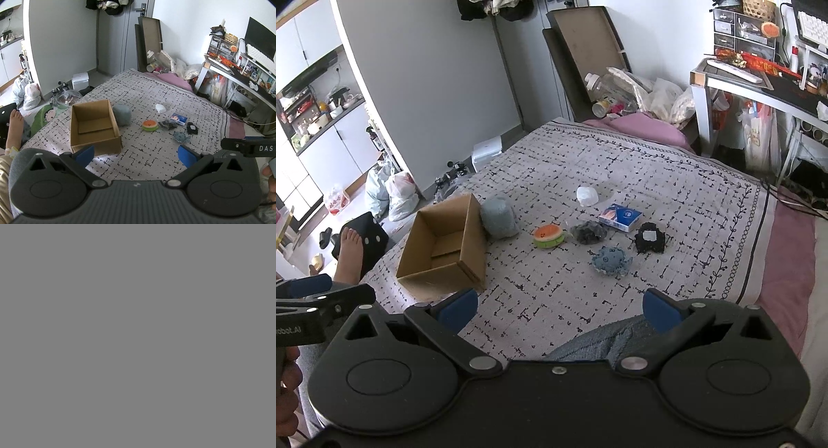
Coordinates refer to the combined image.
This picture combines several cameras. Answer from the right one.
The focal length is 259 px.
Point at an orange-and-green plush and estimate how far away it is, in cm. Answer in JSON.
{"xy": [549, 236], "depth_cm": 47.3}
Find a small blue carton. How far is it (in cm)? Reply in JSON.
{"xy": [621, 216], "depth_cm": 47.2}
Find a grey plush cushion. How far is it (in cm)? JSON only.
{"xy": [498, 217], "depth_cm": 50.3}
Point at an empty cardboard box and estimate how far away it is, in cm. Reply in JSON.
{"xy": [445, 246], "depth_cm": 56.0}
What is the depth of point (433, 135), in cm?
138.8
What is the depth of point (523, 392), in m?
0.047
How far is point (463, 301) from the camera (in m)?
0.109
